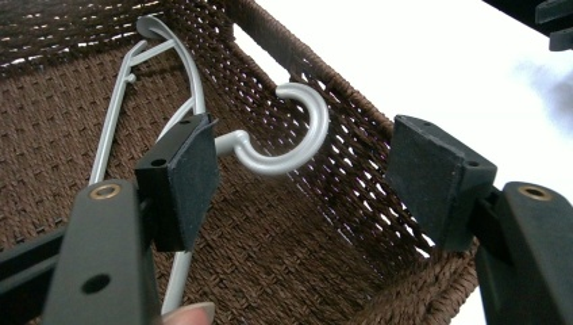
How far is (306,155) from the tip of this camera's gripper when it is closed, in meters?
0.064

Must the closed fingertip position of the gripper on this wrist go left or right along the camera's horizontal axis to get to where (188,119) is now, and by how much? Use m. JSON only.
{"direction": "left", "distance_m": 0.040}

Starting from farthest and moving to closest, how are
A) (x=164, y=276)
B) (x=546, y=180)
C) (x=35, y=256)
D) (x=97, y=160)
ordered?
(x=546, y=180)
(x=97, y=160)
(x=164, y=276)
(x=35, y=256)

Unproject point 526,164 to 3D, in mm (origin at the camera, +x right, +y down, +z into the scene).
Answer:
(269, 2, 327)

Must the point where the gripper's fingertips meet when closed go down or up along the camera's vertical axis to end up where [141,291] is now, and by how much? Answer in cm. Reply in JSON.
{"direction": "down", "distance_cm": 2.7}

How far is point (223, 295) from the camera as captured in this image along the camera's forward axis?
20.5cm

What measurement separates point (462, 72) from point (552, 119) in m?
0.125

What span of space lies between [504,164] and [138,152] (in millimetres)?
376

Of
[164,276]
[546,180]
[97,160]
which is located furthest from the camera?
[546,180]

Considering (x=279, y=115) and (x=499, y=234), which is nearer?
(x=499, y=234)

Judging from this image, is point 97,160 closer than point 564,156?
Yes

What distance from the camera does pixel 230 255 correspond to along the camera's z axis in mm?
221

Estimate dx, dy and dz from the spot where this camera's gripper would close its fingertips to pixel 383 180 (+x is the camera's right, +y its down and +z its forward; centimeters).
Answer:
(5.5, 1.6, 7.3)

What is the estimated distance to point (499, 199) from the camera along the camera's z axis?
7.4 cm

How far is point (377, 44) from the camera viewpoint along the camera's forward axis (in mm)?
408

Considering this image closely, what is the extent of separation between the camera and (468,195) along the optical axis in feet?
0.265

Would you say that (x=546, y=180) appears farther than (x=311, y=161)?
Yes

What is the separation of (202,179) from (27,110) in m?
0.267

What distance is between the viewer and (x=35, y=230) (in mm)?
207

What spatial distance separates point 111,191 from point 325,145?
0.153 m

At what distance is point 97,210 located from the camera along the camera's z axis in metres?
0.069

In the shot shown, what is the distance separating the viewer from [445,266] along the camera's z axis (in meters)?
0.140

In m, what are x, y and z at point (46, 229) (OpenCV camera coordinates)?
(-0.172, 0.048, 0.208)

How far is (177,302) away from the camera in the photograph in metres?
0.195

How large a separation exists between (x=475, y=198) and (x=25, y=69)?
384 millimetres

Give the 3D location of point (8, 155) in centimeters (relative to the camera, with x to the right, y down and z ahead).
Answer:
(-22.5, -0.6, 23.6)

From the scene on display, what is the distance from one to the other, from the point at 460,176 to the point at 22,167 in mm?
300
